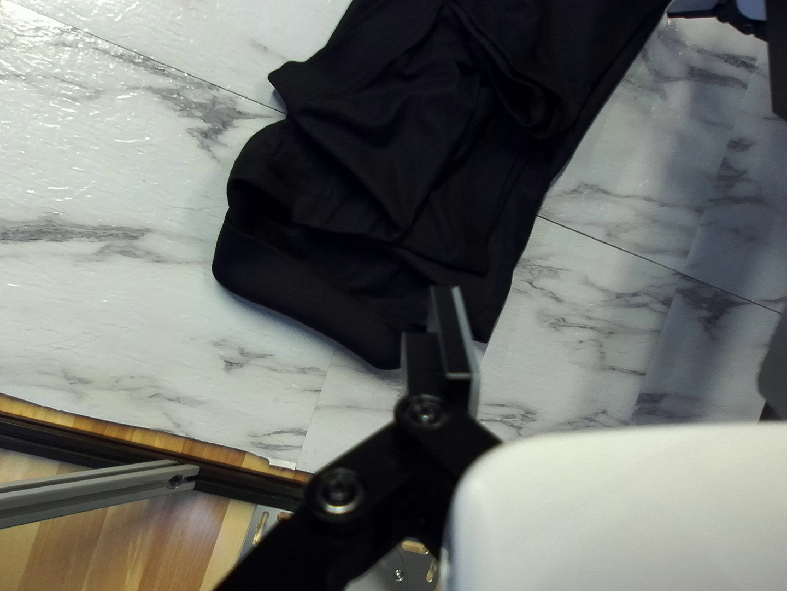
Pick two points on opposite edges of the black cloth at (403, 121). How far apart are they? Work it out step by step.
Actual size ~ 23.5 cm
Endpoints: (292, 62), (543, 196)
Size in the image = sqrt((543 - 292)**2 + (196 - 62)**2) = 285 px
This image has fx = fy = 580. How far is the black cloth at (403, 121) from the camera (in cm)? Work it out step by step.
Depth = focal length * actual size / size in the image = 580 * 23.5 / 285 = 47.8 cm
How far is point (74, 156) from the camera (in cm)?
41.9
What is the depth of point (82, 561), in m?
0.46
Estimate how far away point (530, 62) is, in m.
0.48
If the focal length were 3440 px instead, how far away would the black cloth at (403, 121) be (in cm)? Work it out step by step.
Depth = focal length * actual size / size in the image = 3440 * 23.5 / 285 = 283.6 cm
